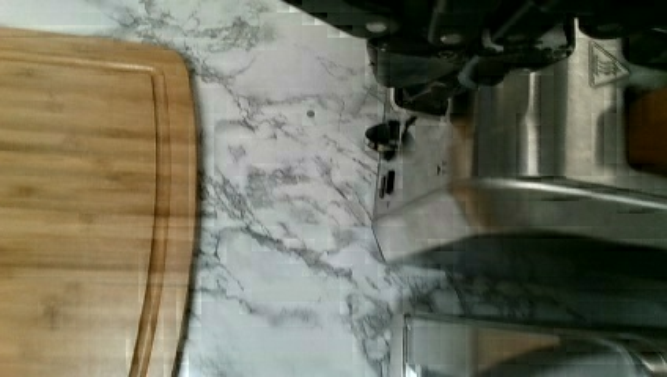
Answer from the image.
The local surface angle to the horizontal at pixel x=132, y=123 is 1°.
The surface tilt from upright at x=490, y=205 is 28°.
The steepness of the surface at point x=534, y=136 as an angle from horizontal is 24°.
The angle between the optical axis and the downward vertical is 15°.
